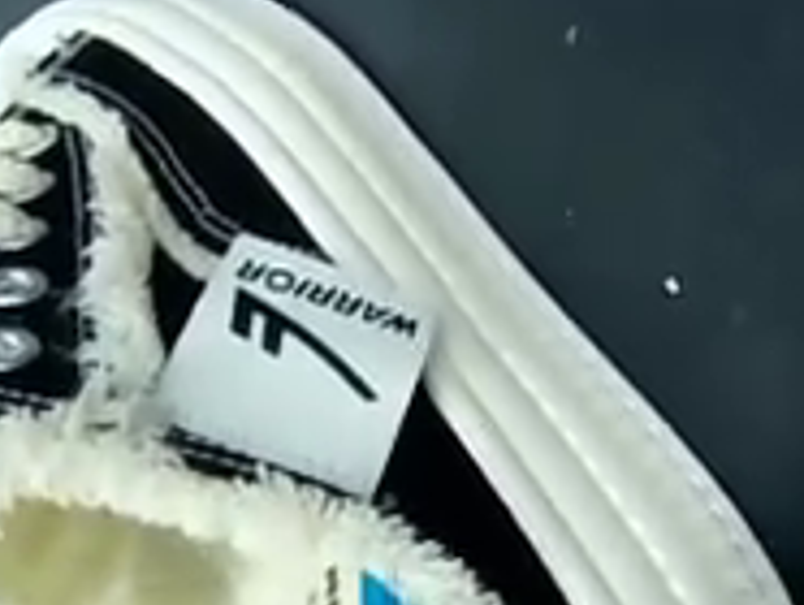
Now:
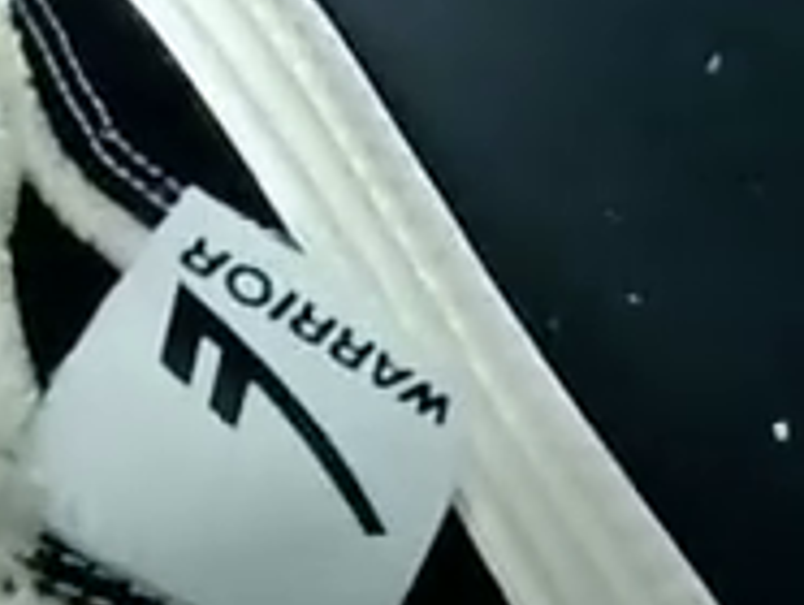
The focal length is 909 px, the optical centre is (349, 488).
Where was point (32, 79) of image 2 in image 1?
[152, 183]
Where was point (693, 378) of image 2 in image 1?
[614, 258]
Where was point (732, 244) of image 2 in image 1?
[614, 158]
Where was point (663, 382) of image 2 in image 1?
[597, 265]
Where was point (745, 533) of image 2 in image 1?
[672, 361]
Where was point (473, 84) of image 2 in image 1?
[439, 83]
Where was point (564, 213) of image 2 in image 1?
[513, 162]
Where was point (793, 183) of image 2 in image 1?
[640, 104]
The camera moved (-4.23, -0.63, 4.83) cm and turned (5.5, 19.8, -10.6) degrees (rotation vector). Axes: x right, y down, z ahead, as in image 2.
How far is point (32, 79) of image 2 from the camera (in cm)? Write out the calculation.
In image 1: (152, 183)
Lens distortion: too large to triangulate
Depth by eye: about 9.6 cm
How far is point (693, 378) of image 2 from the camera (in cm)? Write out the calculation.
In image 1: (614, 258)
Lens distortion: too large to triangulate
Depth by eye: about 9.9 cm
